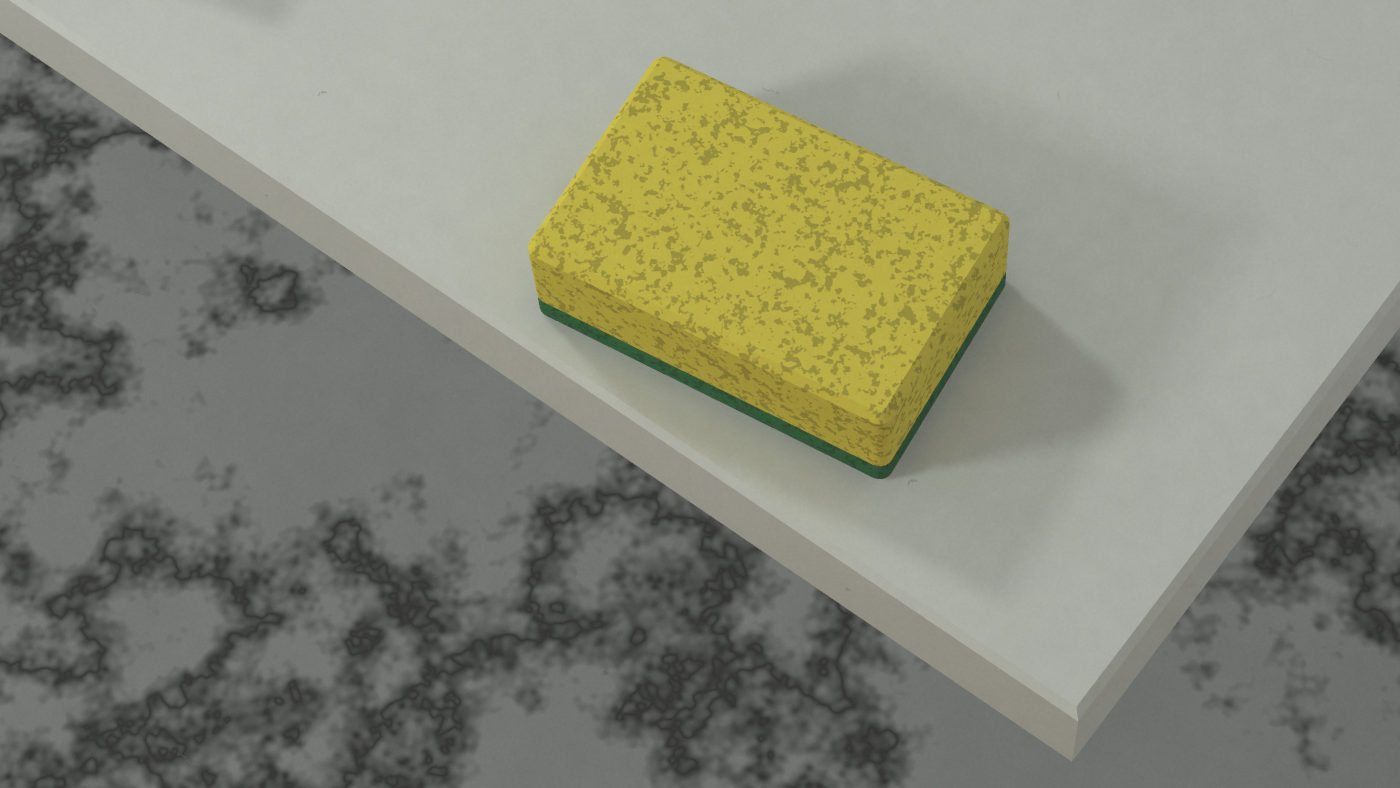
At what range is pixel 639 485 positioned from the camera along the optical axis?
1594 millimetres

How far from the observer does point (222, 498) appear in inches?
63.12

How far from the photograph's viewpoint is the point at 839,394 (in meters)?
0.715

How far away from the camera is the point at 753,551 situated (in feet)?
5.165

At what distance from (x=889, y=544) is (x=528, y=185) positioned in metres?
0.133

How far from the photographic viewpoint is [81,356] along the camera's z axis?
1645mm

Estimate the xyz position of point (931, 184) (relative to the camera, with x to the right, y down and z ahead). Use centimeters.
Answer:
(5.4, -4.9, 73.9)

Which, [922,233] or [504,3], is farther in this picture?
[504,3]

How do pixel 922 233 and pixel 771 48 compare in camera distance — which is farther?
pixel 771 48

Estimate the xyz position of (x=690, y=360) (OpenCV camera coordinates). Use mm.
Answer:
(-2, -8, 739)

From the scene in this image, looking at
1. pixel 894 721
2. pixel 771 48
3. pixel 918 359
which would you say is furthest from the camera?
pixel 894 721

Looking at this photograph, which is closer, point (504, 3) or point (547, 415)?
point (504, 3)

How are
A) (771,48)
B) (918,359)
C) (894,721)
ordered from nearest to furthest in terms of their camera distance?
(918,359), (771,48), (894,721)

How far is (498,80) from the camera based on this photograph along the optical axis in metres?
0.796

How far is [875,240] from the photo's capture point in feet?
2.403

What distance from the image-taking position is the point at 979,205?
735mm

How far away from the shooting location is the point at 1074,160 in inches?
30.58

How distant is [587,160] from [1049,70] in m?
0.125

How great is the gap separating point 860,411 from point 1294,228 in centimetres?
12.8

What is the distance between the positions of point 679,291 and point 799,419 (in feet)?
0.135

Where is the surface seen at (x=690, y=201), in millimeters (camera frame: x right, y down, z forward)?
(-2, -45, 740)

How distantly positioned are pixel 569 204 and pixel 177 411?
92.0 cm

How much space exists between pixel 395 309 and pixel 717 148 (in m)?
0.917
